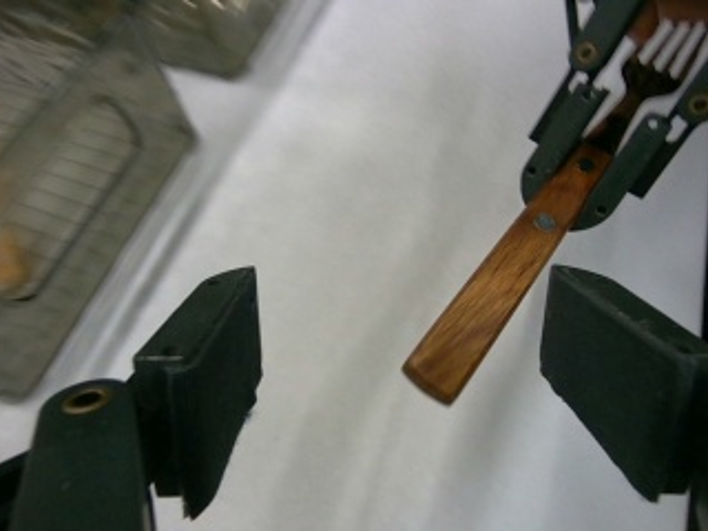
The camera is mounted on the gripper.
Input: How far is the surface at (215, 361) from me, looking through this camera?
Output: Roughly 0.073 meters
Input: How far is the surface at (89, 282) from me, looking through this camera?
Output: Roughly 0.207 meters
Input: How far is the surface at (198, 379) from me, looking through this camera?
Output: Roughly 0.067 meters
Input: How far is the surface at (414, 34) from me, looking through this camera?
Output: Roughly 0.275 meters
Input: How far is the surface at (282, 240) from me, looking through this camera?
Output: Roughly 0.221 meters
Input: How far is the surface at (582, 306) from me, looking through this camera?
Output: Roughly 0.084 meters
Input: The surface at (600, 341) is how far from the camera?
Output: Roughly 0.079 meters
